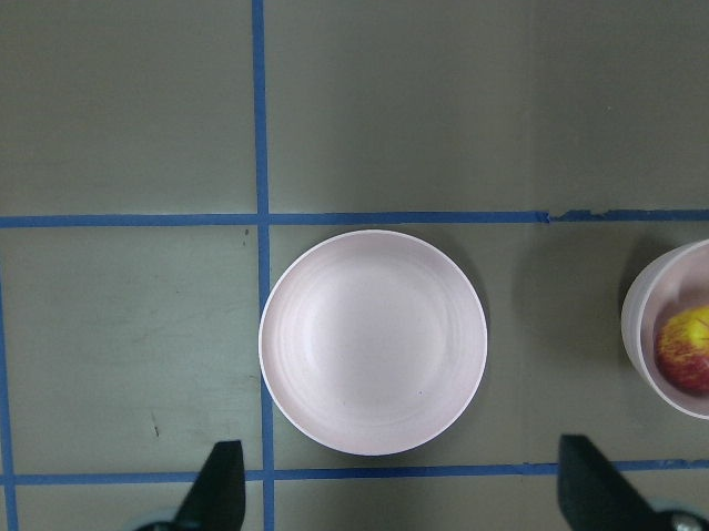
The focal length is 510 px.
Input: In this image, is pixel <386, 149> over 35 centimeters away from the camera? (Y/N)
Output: Y.
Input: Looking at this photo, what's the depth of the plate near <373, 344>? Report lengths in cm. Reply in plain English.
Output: The depth of the plate near <373, 344> is 47.3 centimeters.
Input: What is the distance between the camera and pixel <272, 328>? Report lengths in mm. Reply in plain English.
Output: The range from the camera to pixel <272, 328> is 453 millimeters.
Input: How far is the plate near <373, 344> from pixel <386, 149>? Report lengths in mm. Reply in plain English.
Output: Going straight from the plate near <373, 344> to pixel <386, 149> covers 178 millimeters.
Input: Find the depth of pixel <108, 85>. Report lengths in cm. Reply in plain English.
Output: From the viewpoint of this photo, pixel <108, 85> is 45.0 centimeters away.
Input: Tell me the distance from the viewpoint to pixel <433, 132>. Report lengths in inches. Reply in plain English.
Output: From where the picture was taken, pixel <433, 132> is about 18.1 inches away.
